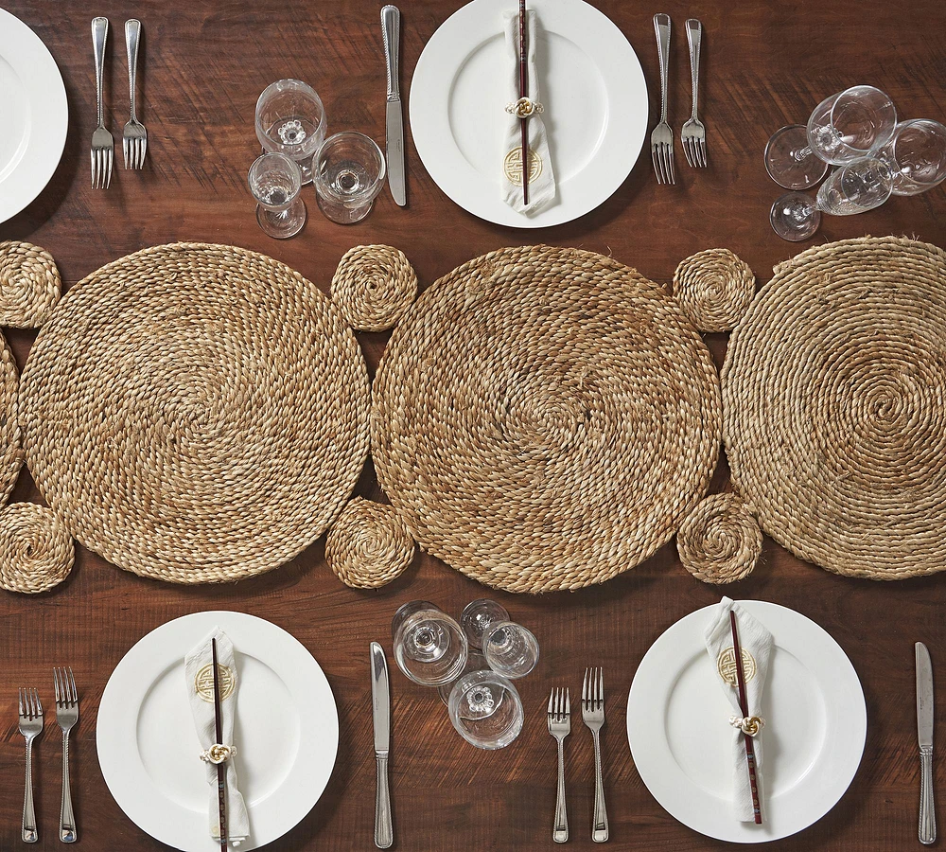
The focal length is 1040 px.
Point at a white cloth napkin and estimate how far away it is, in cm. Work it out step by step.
Location: (753, 692)
Edge pixels: (732, 601), (749, 821)
Span in the image = √((749 − 732)² + (821 − 601)²) = 221 px
Real span ≈ 24.6 cm
Depth = focal length × real span ÷ span in the image = 1040 × 24.6 ÷ 221 = 115.8 cm
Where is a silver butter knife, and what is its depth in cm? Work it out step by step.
Location: (926, 742)
Edge pixels: (920, 642), (928, 843)
Span in the image = √((928 − 920)² + (843 − 642)²) = 201 px
Real span ≈ 22.9 cm
Depth = focal length × real span ÷ span in the image = 1040 × 22.9 ÷ 201 = 118.5 cm
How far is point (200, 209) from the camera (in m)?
1.167
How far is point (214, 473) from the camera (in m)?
1.150
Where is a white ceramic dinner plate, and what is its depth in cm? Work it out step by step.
Location: (788, 735)
Edge pixels: (627, 733), (866, 721)
Span in the image = √((866 − 627)² + (733 − 721)²) = 239 px
Real span ≈ 26.9 cm
Depth = focal length × real span ÷ span in the image = 1040 × 26.9 ÷ 239 = 117.1 cm
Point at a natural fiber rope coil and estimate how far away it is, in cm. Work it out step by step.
Location: (544, 419)
Edge pixels: (379, 476), (711, 360)
Span in the image = √((711 − 379)² + (476 − 360)²) = 352 px
Real span ≈ 39.3 cm
Depth = focal length × real span ÷ span in the image = 1040 × 39.3 ÷ 352 = 116.1 cm
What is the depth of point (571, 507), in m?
1.168
